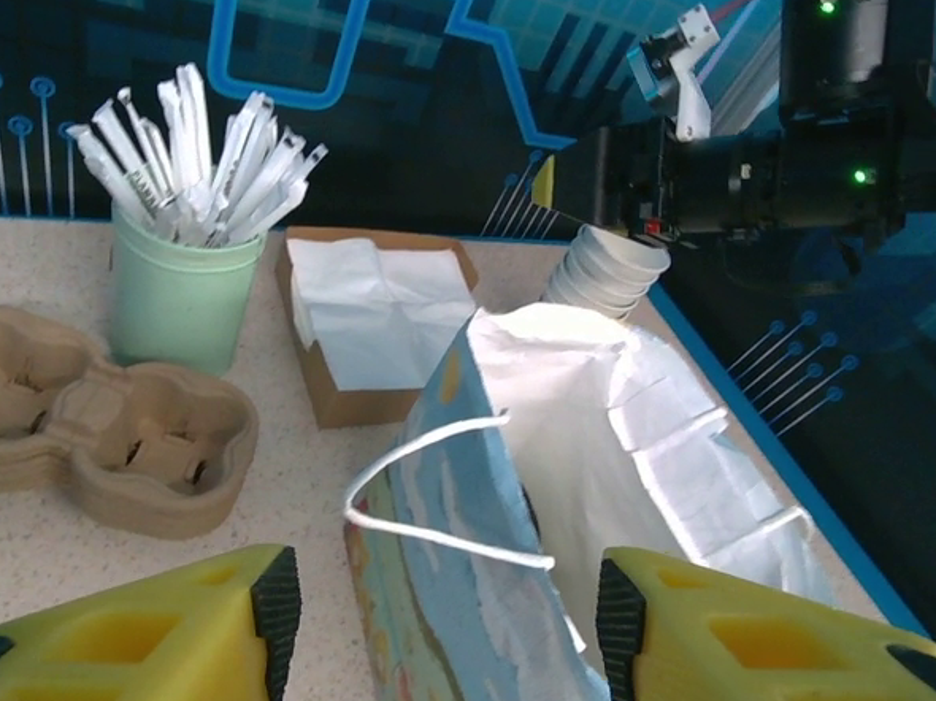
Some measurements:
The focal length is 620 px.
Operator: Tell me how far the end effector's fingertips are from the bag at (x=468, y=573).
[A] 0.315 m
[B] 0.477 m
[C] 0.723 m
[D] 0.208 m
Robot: [D] 0.208 m
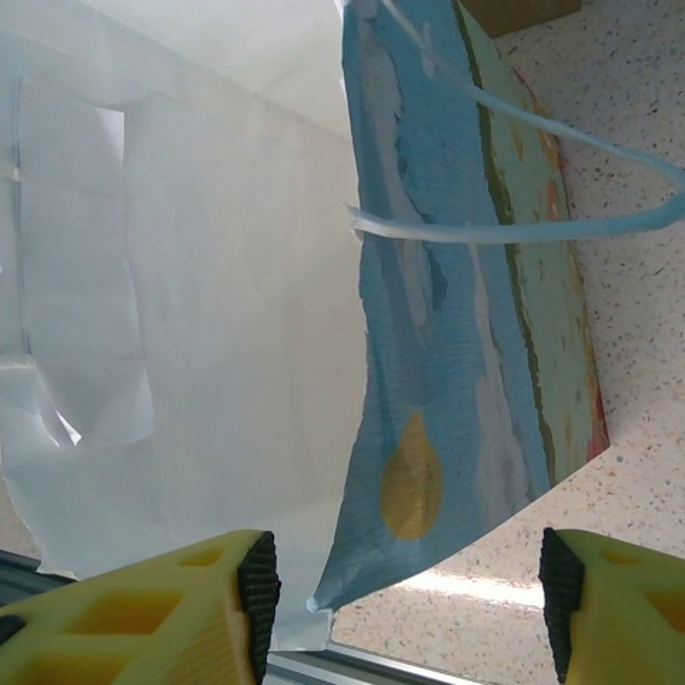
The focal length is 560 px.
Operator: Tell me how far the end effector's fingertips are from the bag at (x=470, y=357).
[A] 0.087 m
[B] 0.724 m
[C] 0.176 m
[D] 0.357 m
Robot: [A] 0.087 m
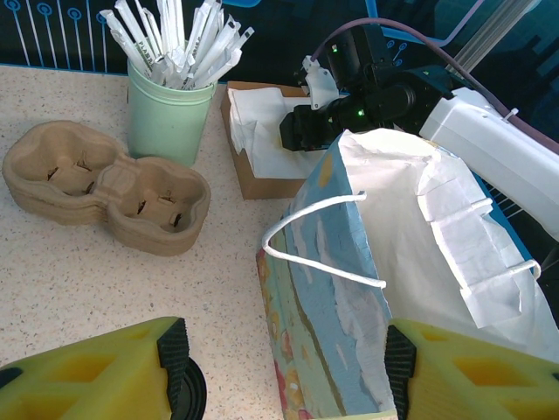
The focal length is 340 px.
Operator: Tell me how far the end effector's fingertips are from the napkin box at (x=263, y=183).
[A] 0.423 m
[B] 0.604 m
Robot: [A] 0.423 m
